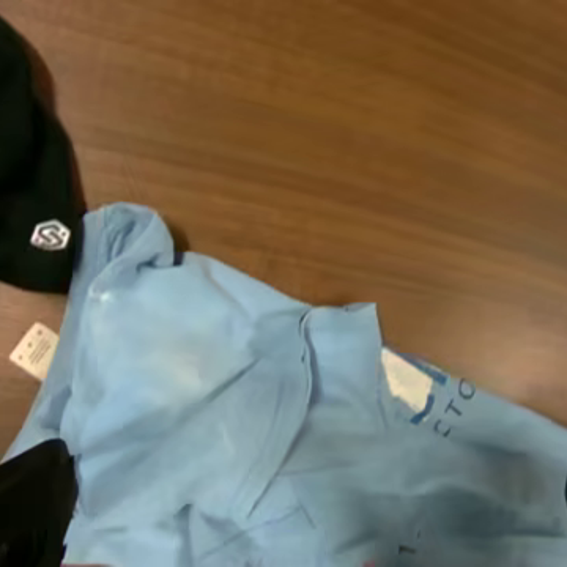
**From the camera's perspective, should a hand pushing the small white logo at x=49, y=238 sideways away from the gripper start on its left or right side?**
right

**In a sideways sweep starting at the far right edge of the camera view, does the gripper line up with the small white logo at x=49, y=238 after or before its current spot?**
after

